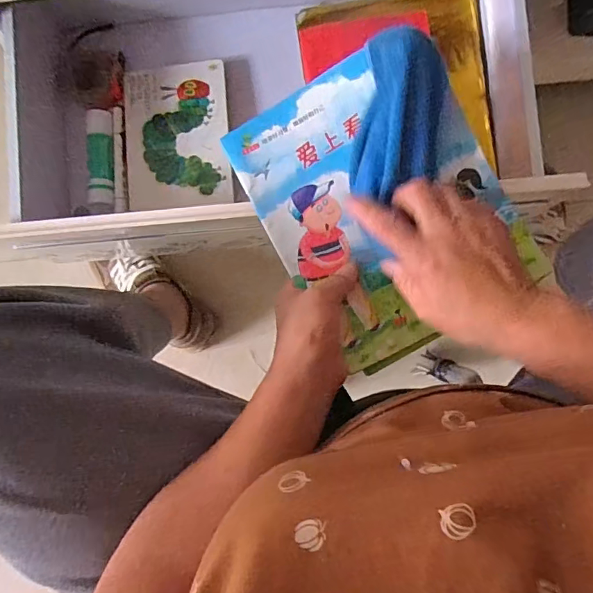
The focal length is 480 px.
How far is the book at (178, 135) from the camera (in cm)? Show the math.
Endpoints: (178, 64), (178, 208)
Actual span ≈ 17.7 cm
Span in the image = 208 - 64 = 144 px
Distance = focal length · actual span / span in the image = 480 · 17.7 / 144 = 59.0 cm
